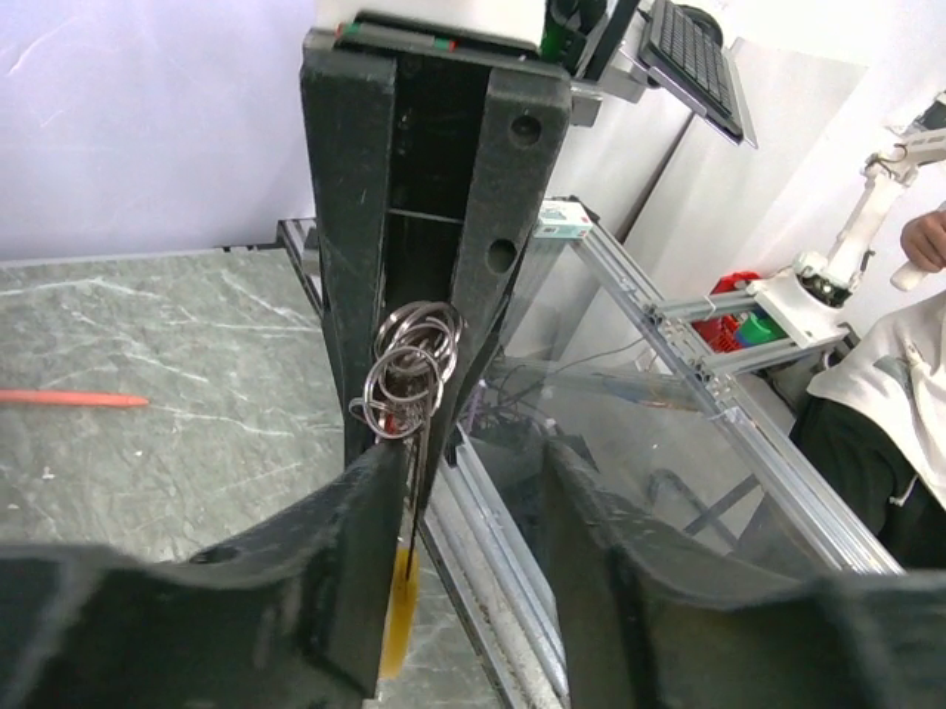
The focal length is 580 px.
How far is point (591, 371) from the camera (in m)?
1.016
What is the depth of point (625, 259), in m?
1.024
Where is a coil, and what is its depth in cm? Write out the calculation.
Location: (419, 338)
Opposite edges: (374, 355), (445, 382)
Size in the image = sqrt((445 - 374)^2 + (382 - 355)^2) = 76 px
Physical size: about 2.1 cm
Depth = focal length * physical size / size in the image = 580 * 2.1 / 76 = 16.0 cm
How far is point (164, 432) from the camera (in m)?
0.533
